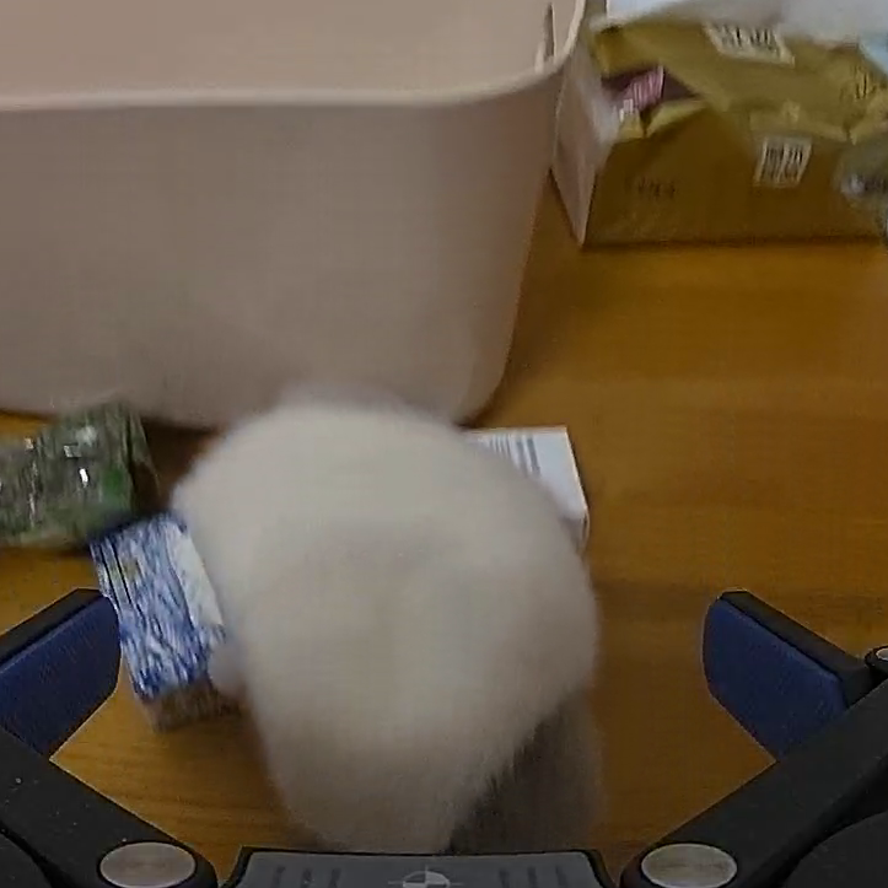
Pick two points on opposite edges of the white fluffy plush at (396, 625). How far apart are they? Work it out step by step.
Actual size: about 7.3 cm
Edges: (224, 625), (599, 625)
Size in pixels = 599 - 224 = 375 px
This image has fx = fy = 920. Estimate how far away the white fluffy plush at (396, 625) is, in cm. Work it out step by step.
Depth = focal length * actual size / size in pixels = 920 * 7.3 / 375 = 17.9 cm
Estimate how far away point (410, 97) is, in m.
0.170
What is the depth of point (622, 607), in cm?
23.1
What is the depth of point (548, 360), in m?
0.292
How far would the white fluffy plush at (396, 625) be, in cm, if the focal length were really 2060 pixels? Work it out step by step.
Depth = focal length * actual size / size in pixels = 2060 * 7.3 / 375 = 40.1 cm
